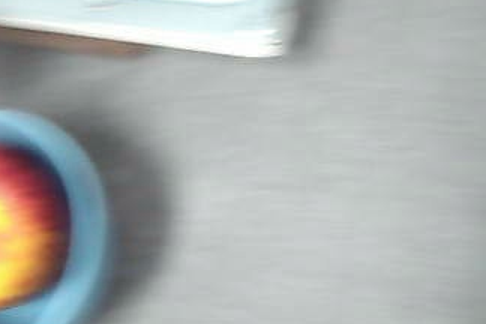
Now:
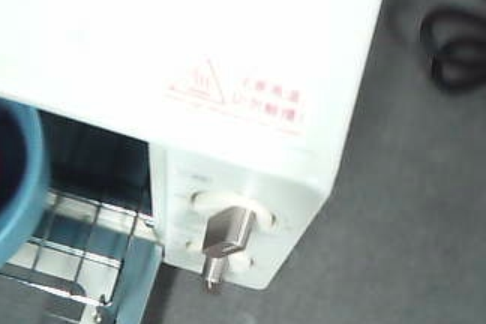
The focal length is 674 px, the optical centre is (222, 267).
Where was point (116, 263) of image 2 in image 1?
out of view
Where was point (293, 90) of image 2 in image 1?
out of view
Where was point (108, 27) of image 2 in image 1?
out of view
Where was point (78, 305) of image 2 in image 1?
out of view
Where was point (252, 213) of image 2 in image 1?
out of view
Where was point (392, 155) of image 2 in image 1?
out of view
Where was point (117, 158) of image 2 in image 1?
out of view
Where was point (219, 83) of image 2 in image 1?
out of view
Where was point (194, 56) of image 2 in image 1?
out of view
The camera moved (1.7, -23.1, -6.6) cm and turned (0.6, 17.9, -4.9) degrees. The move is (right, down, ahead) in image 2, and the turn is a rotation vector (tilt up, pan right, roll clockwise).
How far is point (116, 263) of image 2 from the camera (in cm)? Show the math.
Same point in image 1: out of view, so can't triangulate
Estimated depth: about 39.9 cm
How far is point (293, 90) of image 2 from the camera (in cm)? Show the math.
Same point in image 1: out of view, so can't triangulate
Estimated depth: about 25.3 cm
